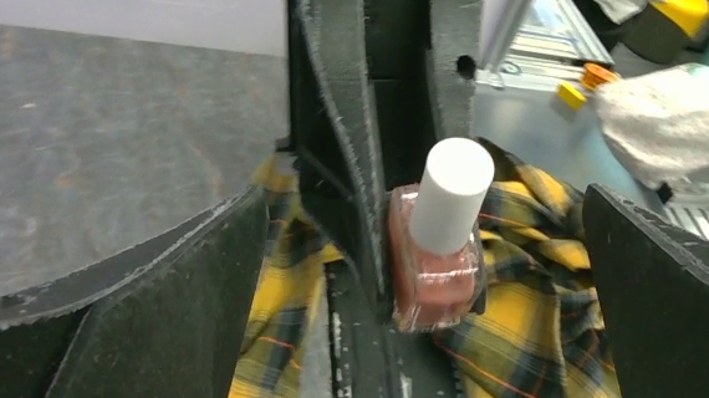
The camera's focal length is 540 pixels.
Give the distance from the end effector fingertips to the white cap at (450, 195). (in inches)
around 1.2 in
